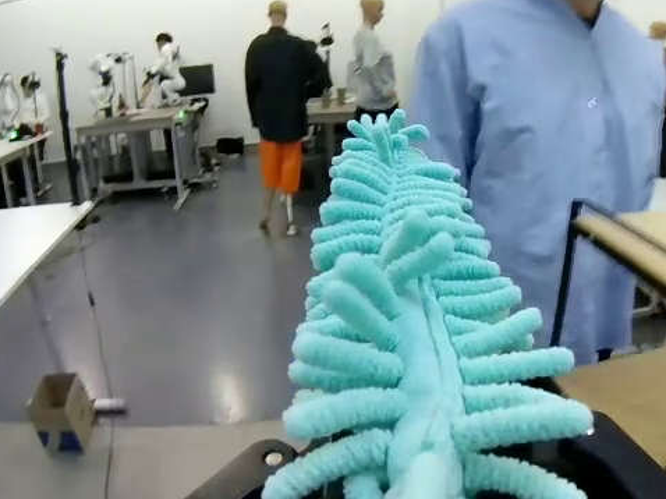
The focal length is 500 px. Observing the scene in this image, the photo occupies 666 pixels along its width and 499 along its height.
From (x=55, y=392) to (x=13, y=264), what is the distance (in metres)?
0.84

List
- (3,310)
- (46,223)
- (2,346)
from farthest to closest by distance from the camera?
(3,310) > (2,346) > (46,223)

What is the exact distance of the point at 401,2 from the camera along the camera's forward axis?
5354mm

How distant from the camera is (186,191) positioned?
459.4cm

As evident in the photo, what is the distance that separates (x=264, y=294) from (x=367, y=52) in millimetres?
1598

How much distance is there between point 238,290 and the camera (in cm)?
291.1

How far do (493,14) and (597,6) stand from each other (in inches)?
7.30

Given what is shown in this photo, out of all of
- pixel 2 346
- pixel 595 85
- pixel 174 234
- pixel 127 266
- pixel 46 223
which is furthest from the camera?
pixel 174 234

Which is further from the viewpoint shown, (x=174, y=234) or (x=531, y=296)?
(x=174, y=234)

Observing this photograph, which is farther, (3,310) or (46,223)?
(3,310)

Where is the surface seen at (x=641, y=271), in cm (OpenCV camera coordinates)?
(23.3, 1.7, 33.1)

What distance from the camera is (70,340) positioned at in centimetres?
243.2

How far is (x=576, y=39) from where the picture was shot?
2.036ft

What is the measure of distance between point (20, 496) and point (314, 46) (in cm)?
305.7

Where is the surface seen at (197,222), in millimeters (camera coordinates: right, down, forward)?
(-1093, -215, 3933)

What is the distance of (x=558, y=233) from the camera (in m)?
0.67

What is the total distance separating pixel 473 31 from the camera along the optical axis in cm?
63.8

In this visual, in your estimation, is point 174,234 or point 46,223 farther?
point 174,234

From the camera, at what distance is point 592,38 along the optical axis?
0.62m

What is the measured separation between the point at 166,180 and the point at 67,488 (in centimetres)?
327.3

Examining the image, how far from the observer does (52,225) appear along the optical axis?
1.50 meters

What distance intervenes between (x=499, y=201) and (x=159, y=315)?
235.7 cm

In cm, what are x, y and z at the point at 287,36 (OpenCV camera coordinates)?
(-31.7, -137.7, 307.0)
